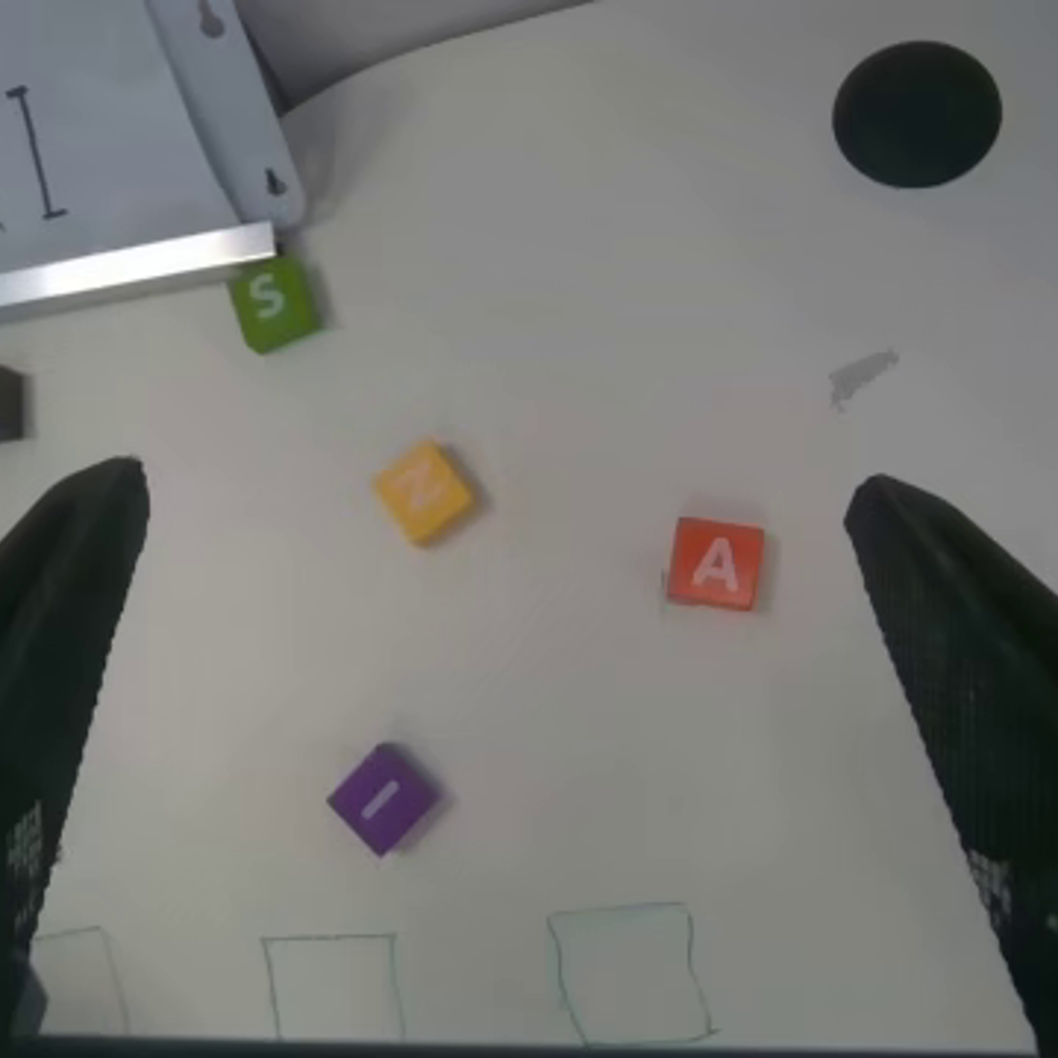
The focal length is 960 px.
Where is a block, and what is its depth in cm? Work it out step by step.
Pixel: (718, 548)
Endpoints: (671, 558), (755, 570)
Apparent span = sqrt((755 - 671)^2 + (570 - 558)^2) = 85 px
Actual span ≈ 2.9 cm
Distance = focal length * actual span / apparent span = 960 * 2.9 / 85 = 32.8 cm
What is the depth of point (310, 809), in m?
0.371
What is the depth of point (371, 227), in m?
0.395
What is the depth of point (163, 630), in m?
0.392
